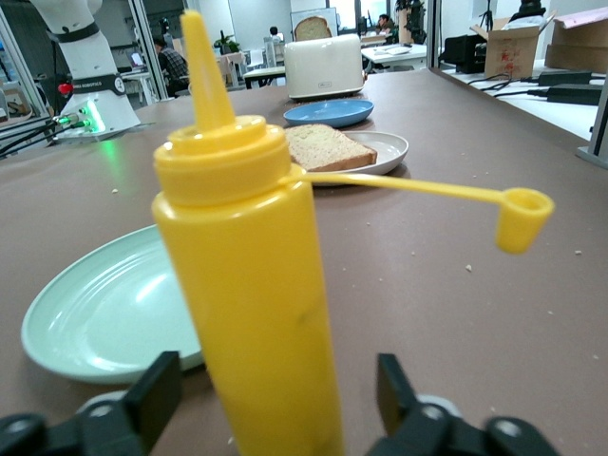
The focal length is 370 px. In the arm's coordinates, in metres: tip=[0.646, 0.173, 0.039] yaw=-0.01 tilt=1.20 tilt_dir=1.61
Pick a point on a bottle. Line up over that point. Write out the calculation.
Bottle: pixel (256, 313)
Spot straight below the gripper: (297, 427)
Offset right in the picture ≈ 0.003 m
Offset up in the picture ≈ -0.034 m, ignoring height (the point only appears above the landing spot because of the viewpoint)
Picture right, in the arm's axes = (cos(yaw), sin(yaw)) = (cos(-0.01), sin(-0.01)) = (1.000, -0.010)
Picture up, in the arm's axes = (-sin(yaw), cos(yaw)) = (0.010, 1.000)
Move = offset right × picture right + offset up × picture up = 0.003 × (1.000, -0.010) + (-0.034) × (0.010, 1.000) = (0.003, -0.034) m
Goal = tip + move = (0.646, 0.173) + (0.003, -0.034) = (0.649, 0.139) m
Distance to move = √(0.003² + (-0.034)²) = 0.034 m
Lined up already (within 0.02 m)? 0.034 ≥ 0.02, so no
